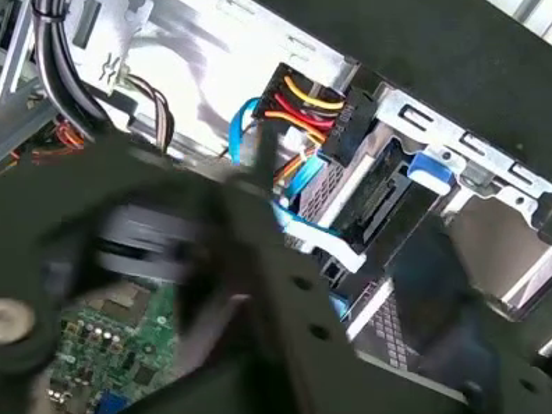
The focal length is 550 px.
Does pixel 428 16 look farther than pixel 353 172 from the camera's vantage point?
No

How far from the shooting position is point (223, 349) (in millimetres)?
93

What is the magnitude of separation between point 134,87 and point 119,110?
4.8 cm

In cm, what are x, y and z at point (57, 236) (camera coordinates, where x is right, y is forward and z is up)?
(-3.3, 8.5, -0.4)

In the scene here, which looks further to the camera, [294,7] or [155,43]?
[155,43]

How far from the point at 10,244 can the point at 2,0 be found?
0.297 m

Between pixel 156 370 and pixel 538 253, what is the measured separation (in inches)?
13.49

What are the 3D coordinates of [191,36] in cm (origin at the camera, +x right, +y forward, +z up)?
(-5.2, 34.9, 10.5)

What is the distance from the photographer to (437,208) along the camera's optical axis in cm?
22.0

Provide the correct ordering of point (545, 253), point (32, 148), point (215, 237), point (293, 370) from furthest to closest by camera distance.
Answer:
point (32, 148) > point (545, 253) > point (215, 237) > point (293, 370)

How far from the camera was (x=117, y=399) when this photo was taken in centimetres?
48.1

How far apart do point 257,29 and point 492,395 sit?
133mm

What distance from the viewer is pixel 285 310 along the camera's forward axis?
8.2 centimetres

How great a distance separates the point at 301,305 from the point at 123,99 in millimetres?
312

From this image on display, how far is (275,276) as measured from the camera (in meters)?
0.089

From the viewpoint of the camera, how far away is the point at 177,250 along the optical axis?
4.35 inches

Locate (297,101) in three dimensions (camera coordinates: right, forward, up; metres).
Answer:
(0.008, 0.200, 0.038)

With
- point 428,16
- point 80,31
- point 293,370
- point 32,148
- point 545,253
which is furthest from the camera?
point 32,148

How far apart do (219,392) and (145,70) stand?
1.043 ft

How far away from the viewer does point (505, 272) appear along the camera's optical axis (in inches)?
9.44

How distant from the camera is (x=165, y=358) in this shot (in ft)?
1.505

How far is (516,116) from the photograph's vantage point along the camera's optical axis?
7.07 inches

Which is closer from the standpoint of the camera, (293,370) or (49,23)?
(293,370)
